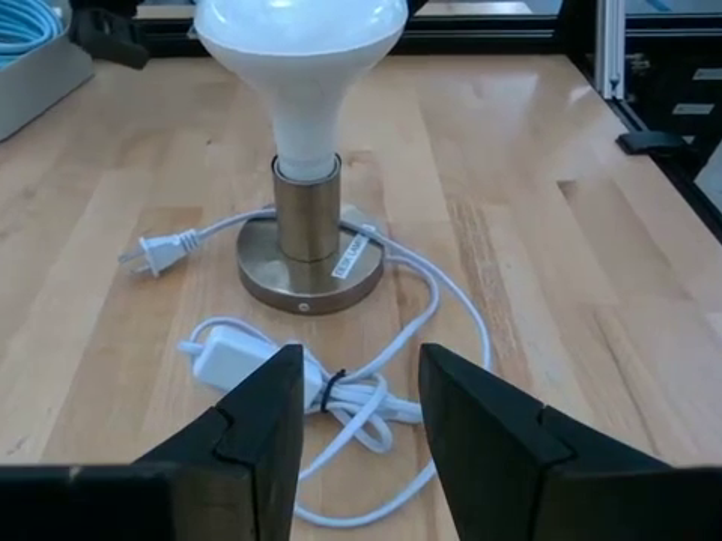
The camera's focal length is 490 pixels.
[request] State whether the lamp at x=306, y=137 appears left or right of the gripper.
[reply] My answer: left.
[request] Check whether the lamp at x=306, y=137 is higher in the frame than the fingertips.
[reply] Yes.
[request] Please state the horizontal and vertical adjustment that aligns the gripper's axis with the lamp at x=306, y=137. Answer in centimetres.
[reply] You'd move 1.4 cm to the left and 3.7 cm up.
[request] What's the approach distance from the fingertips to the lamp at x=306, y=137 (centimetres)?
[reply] Still 15.6 cm.
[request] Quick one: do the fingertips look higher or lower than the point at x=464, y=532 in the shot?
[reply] The fingertips are higher in the shot.
